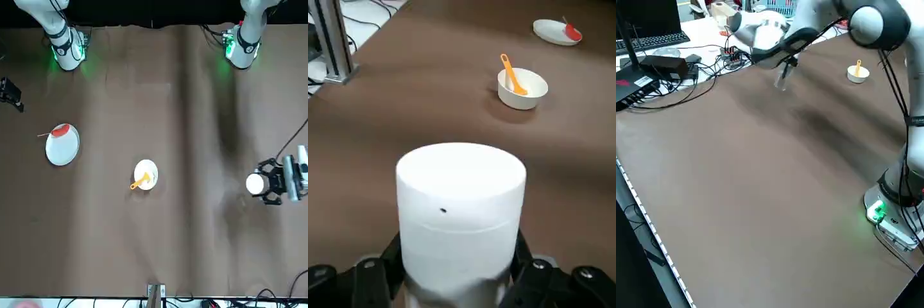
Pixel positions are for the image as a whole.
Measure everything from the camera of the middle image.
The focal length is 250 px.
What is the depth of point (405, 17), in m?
0.82
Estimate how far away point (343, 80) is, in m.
0.54
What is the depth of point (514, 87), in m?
0.59
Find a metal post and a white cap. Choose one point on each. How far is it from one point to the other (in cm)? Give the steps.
Metal post: at (332, 38), depth ≈ 48.4 cm
White cap: at (460, 185), depth ≈ 8.9 cm
Offset across the image ≈ 36.6 cm
Depth offset = 48.4 - 8.9 = 39.5 cm
Straight-line distance = √(offset across the image² + depth offset²) = √(36.6² + 39.5²) = 53.8 cm
